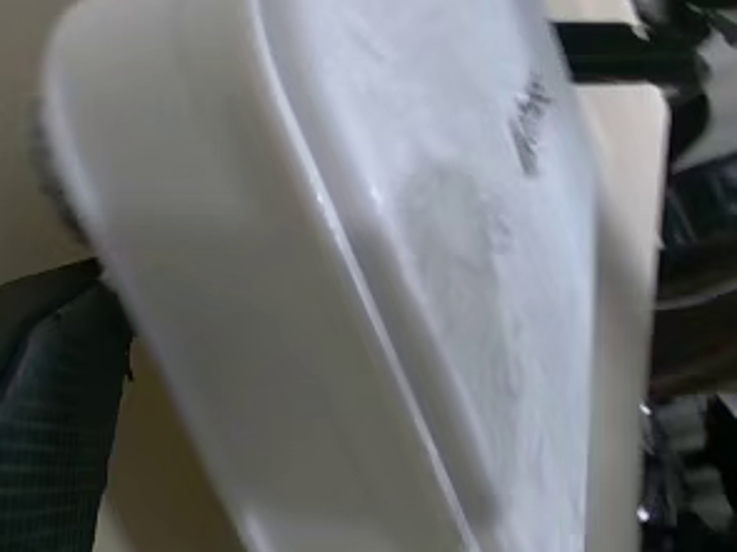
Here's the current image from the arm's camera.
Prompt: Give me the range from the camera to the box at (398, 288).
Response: About 8.4 centimeters.

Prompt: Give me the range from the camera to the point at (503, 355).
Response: About 10.6 centimeters.

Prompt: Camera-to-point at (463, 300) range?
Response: About 9.7 centimeters.

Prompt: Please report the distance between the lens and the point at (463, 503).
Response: About 9.1 centimeters.

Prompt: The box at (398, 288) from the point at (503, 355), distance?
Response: About 2.6 centimeters.

